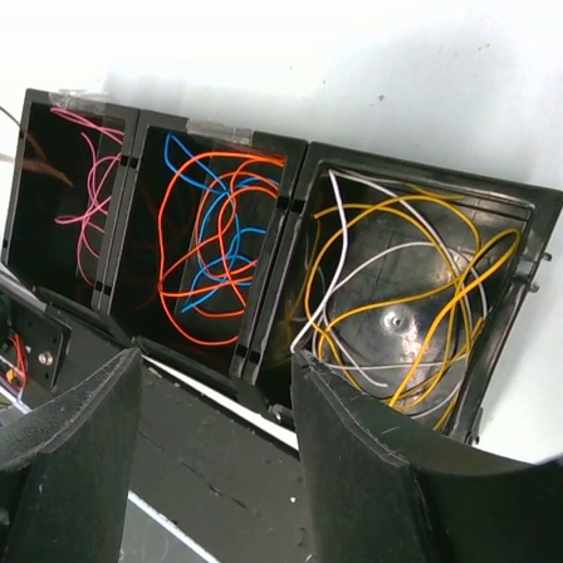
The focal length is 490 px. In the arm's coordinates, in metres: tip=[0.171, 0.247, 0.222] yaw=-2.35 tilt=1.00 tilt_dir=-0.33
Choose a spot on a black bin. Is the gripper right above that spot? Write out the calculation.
Black bin: pixel (393, 264)
Where the gripper would land: (394, 322)
Error right in the picture ≈ 0.000 m
Error up in the picture ≈ 0.037 m
Picture right, in the arm's axes = (cos(yaw), sin(yaw)) = (cos(-2.35), sin(-2.35)) = (-0.703, -0.711)
Picture up, in the arm's axes = (-sin(yaw), cos(yaw)) = (0.711, -0.703)
Move = error right × picture right + error up × picture up = 0.000 × (-0.703, -0.711) + 0.037 × (0.711, -0.703) = (0.026, -0.026) m
Goal = tip + move = (0.171, 0.247) + (0.026, -0.026) = (0.197, 0.221) m
Length of the move = √(0.026² + (-0.026)²) = 0.037 m
Lined up (within 0.02 m)? 0.037 ≥ 0.02, so no
